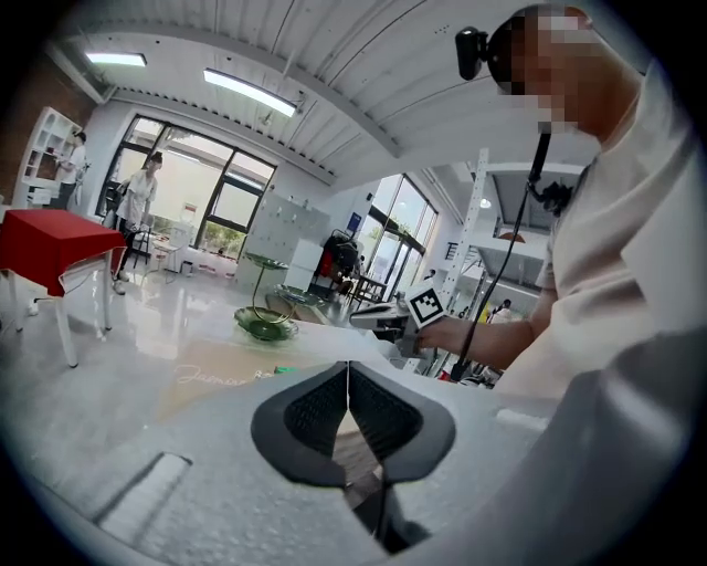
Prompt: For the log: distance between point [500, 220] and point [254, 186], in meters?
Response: 3.94 m

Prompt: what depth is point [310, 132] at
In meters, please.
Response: 2.11 m

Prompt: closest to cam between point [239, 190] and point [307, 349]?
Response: point [307, 349]

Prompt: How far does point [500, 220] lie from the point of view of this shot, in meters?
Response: 0.96 m

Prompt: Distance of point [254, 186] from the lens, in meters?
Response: 2.90 m

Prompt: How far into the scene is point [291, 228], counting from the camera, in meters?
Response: 2.92 m

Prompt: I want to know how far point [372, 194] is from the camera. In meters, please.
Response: 4.11 m

